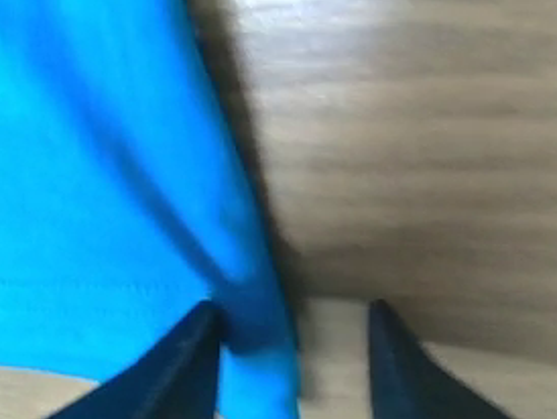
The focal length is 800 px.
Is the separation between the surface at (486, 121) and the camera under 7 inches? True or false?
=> True
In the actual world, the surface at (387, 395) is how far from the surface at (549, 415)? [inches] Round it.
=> About 2 inches
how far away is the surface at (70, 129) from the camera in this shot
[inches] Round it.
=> About 6 inches
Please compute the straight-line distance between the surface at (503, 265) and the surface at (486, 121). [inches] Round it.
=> About 1 inch
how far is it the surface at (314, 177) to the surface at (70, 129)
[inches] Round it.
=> About 2 inches
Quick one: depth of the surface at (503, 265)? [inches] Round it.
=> About 5 inches
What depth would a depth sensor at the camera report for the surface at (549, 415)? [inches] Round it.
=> About 6 inches
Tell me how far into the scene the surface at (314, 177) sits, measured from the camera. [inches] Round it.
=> About 5 inches
